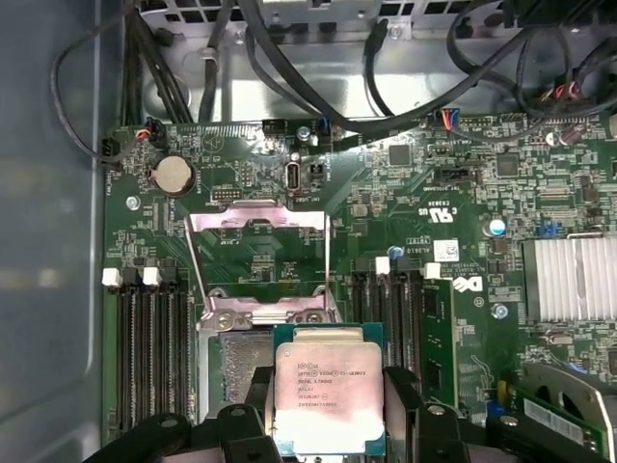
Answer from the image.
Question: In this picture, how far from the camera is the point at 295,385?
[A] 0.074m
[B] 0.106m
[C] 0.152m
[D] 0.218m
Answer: [C]

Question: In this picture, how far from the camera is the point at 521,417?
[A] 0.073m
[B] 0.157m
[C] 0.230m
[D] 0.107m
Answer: [D]

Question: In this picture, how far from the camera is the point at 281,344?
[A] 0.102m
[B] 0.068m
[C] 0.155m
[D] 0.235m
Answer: [C]

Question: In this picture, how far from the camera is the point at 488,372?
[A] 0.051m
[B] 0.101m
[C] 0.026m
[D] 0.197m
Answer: [D]

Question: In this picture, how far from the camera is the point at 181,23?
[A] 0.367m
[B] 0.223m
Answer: [B]

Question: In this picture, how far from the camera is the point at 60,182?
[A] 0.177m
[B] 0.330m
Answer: [A]

